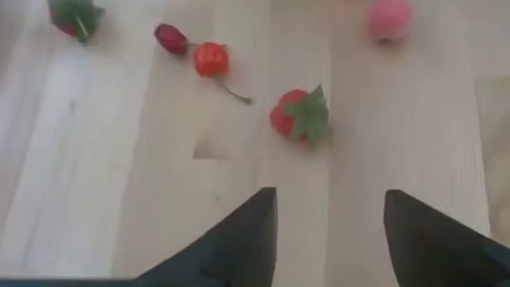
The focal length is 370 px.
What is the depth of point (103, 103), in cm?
28.6
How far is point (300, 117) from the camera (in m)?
0.222
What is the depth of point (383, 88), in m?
0.250
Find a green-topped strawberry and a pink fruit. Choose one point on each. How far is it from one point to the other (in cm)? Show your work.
Green-topped strawberry: at (75, 13), depth: about 29.2 cm
Pink fruit: at (392, 12), depth: about 24.1 cm
Offset across the image: about 23.8 cm
Depth offset = 29.2 - 24.1 = 5.1 cm
Total distance = sqrt(offset across the image^2 + depth offset^2) = sqrt(23.8^2 + 5.1^2) = 24.3 cm
